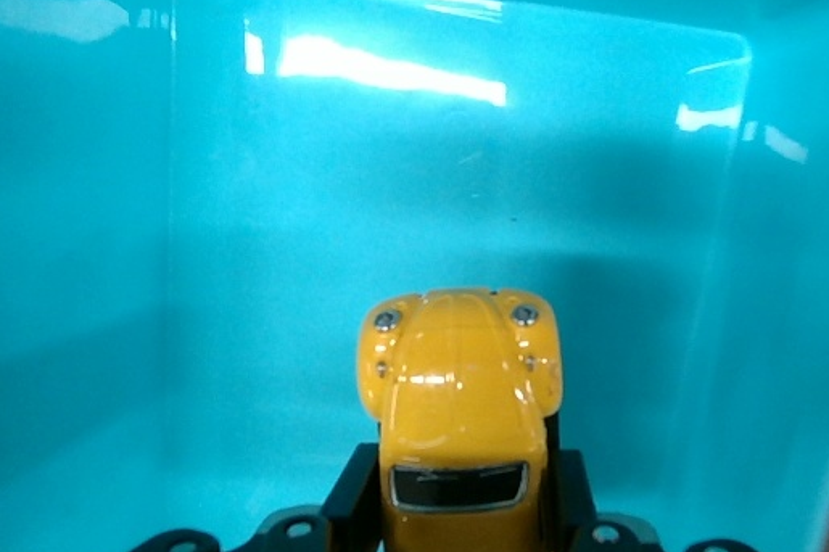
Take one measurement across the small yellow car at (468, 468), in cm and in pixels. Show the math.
Physical size ≈ 3.6 cm
Opposite edges: (380, 468), (544, 468)
Apparent size = 544 - 380 = 164 px
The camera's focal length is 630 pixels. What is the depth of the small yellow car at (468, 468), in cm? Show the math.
Depth = focal length × physical size / apparent size = 630 × 3.6 / 164 = 13.8 cm
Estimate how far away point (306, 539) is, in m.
0.115
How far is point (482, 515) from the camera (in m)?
0.133
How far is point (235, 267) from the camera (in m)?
0.251
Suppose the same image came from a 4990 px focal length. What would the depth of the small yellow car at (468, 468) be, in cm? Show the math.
Depth = focal length × physical size / apparent size = 4990 × 3.6 / 164 = 109.5 cm
